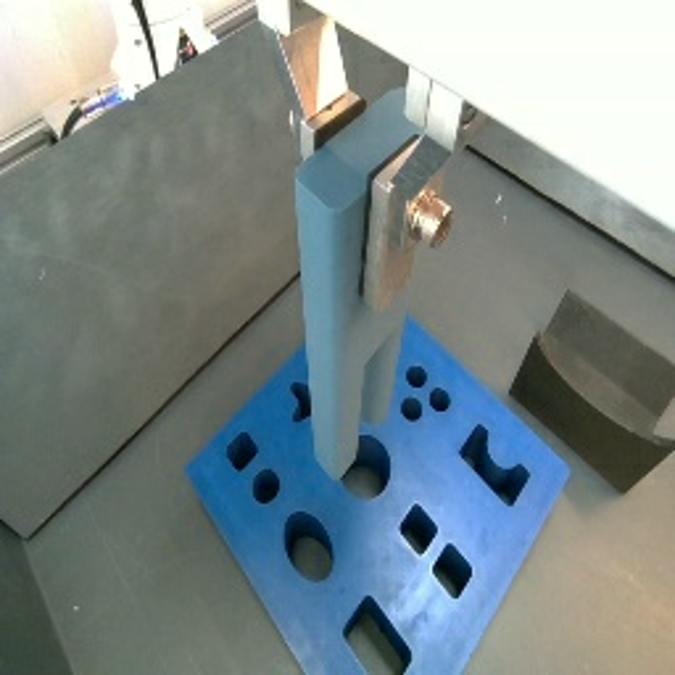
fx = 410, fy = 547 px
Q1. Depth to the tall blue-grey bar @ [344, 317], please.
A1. 144 mm

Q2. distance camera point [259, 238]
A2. 473 mm

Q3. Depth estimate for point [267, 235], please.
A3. 479 mm

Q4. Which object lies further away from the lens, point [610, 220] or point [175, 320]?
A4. point [610, 220]

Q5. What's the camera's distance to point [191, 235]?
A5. 434 mm

